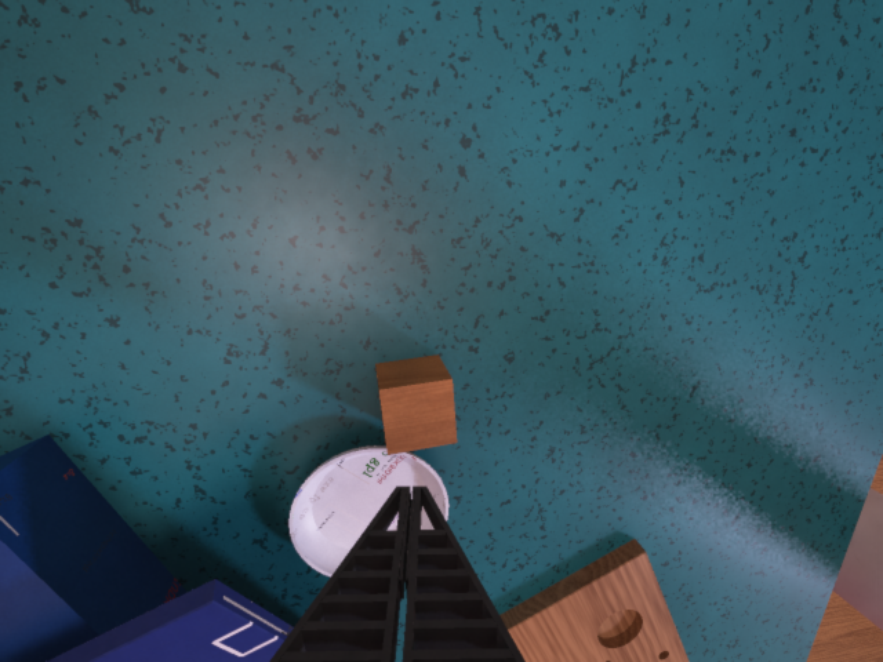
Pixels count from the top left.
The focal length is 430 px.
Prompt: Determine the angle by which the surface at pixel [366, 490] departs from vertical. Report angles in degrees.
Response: 90 deg

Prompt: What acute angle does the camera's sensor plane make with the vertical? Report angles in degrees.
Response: 70 deg

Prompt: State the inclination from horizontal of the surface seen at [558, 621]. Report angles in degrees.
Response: 0 deg

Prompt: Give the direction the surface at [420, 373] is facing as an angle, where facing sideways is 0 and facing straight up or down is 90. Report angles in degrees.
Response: 0 deg

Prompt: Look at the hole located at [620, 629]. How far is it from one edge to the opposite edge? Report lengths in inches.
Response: 1.1 inches

